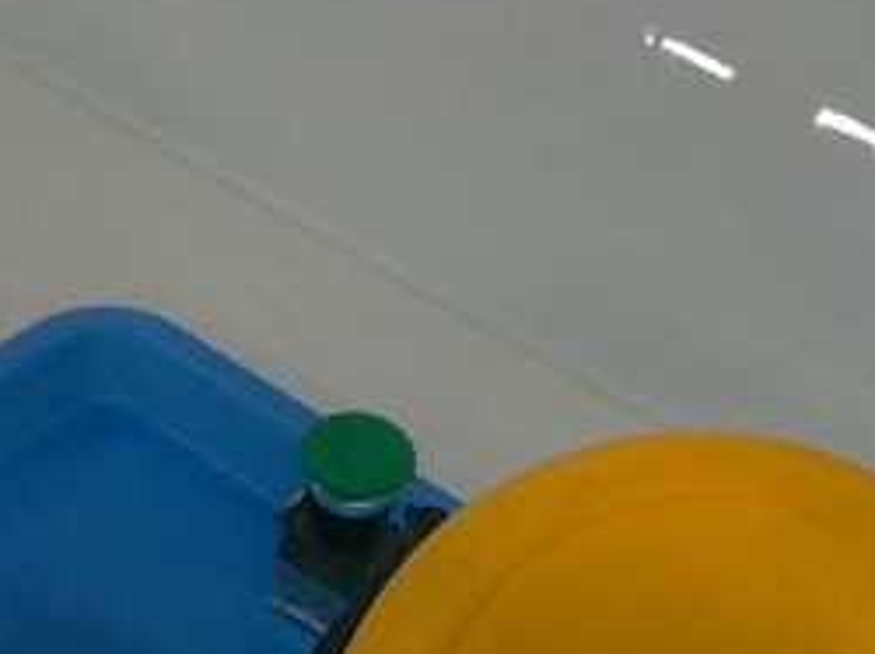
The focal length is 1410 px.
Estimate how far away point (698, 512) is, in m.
0.072
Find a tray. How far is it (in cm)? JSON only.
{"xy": [96, 473], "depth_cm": 51.8}
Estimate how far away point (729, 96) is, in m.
0.613
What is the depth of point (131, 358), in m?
0.544
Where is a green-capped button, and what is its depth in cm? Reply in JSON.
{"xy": [362, 456], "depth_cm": 44.7}
